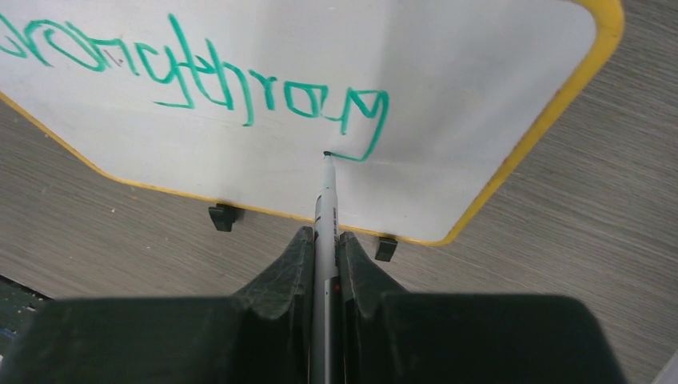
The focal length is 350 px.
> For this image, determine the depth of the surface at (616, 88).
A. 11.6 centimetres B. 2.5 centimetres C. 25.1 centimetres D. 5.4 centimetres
C
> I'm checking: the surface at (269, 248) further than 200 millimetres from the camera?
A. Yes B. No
A
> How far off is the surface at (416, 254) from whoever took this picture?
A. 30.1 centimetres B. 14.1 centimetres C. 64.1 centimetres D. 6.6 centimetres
A
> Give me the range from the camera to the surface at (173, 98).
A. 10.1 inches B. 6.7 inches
B
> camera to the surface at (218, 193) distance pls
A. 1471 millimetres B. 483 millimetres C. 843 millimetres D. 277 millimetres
D
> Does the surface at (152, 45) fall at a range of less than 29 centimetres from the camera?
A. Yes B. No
A
